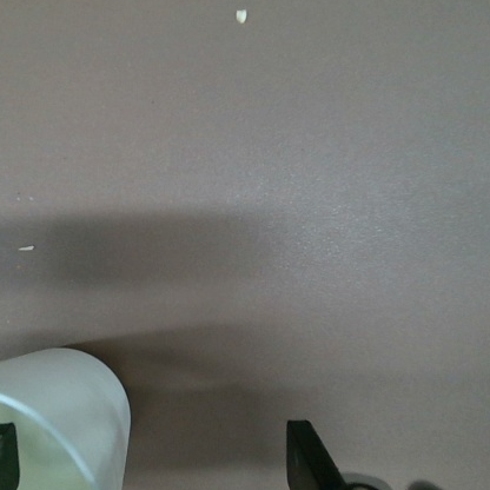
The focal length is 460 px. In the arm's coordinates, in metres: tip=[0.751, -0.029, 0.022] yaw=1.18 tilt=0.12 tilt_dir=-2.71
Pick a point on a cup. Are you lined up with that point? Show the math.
Cup: at (65, 402)
Going straight down, the gripper lands at: (160, 404)
Error right in the image ≈ -0.020 m
Error up in the image ≈ 0.021 m
Image right, in the arm's axes = (cos(yaw), sin(yaw)) = (cos(1.18), sin(1.18)) = (0.381, 0.925)
Image up, in the arm's axes = (-sin(yaw), cos(yaw)) = (-0.925, 0.381)
Move = error right · image right + error up · image up = -0.020 · (0.381, 0.925) + 0.021 · (-0.925, 0.381) = (-0.027, -0.010) m
Goal = tip + move = (0.751, -0.029) + (-0.027, -0.010) = (0.724, -0.039) m
Distance to move = √((-0.027)² + (-0.010)²) = 0.029 m
Lined up (within 0.02 m)? 0.029 ≥ 0.02, so no
